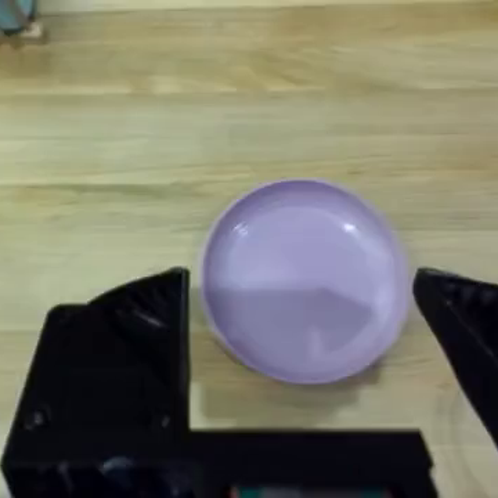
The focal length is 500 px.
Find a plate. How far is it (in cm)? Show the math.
Location: (305, 262)
Opposite edges: (305, 180), (305, 382)
Apparent size = 382 - 180 = 202 px
Physical size ≈ 17.4 cm
Distance from the camera = focal length · physical size / apparent size = 500 · 17.4 / 202 = 43.1 cm
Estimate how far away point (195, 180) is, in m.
0.474
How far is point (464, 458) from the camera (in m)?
0.412
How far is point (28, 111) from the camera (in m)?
0.498
